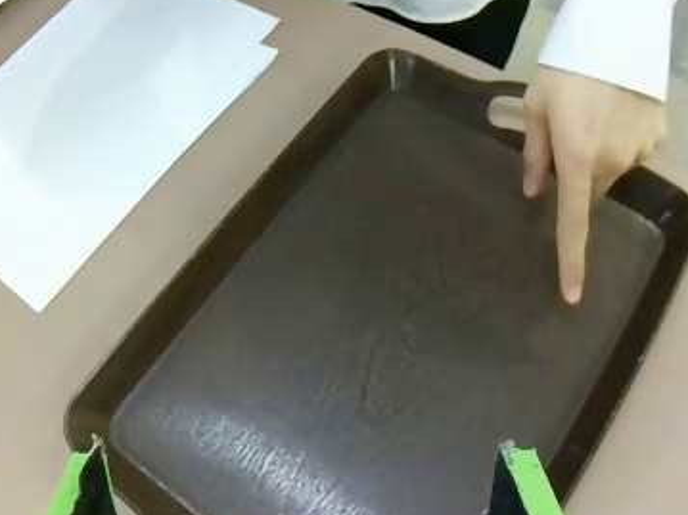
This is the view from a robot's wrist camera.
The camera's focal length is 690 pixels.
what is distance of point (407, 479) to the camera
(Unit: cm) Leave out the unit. 40
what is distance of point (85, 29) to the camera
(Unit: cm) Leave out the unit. 61
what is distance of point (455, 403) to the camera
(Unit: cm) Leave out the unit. 43
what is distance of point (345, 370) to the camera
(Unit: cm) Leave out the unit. 44
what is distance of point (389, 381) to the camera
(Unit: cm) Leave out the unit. 43
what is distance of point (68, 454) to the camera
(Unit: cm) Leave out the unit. 43
